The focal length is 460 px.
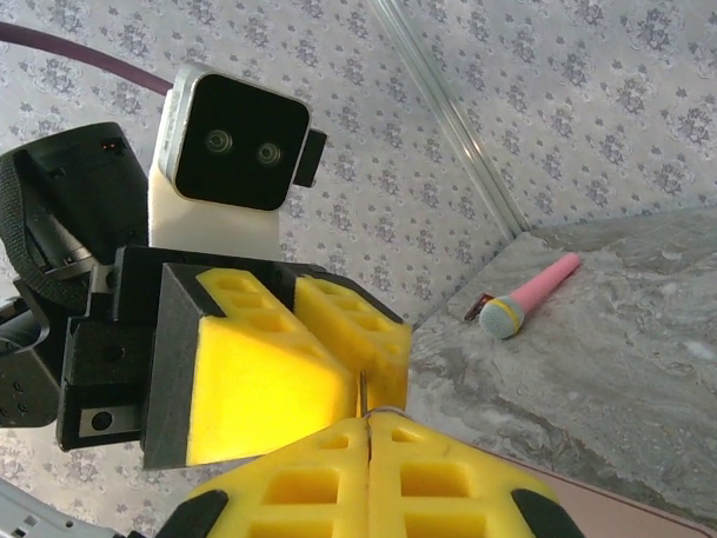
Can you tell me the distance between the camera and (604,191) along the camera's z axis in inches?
28.60

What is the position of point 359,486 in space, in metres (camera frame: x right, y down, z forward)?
(0.000, 0.031, 0.065)

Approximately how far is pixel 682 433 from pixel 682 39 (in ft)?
1.48

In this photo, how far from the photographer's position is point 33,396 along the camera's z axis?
0.23 metres

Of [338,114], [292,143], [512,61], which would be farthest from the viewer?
[338,114]

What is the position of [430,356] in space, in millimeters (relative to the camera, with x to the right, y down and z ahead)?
(106, 128, 677)

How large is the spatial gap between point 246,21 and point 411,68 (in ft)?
0.99

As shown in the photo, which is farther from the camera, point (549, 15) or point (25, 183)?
point (549, 15)

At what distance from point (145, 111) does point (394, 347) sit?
683 millimetres

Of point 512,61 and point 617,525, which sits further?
point 512,61

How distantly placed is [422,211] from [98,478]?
661mm

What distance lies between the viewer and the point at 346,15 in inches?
31.51

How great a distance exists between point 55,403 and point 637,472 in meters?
0.38

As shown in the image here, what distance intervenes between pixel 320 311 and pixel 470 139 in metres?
0.81

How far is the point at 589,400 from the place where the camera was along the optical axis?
42.3 centimetres

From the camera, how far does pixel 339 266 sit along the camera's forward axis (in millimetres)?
790

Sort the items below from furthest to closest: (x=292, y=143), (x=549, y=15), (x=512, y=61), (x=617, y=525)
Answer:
(x=512, y=61) > (x=549, y=15) > (x=617, y=525) > (x=292, y=143)

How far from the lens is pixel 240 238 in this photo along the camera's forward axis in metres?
0.17

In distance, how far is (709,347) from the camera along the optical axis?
0.39 meters

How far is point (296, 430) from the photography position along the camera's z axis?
0.326 ft

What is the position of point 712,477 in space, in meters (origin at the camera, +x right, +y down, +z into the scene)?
(0.238, 0.140, 0.303)

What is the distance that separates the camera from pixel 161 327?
12.7 cm

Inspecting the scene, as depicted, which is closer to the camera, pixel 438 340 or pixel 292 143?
pixel 292 143
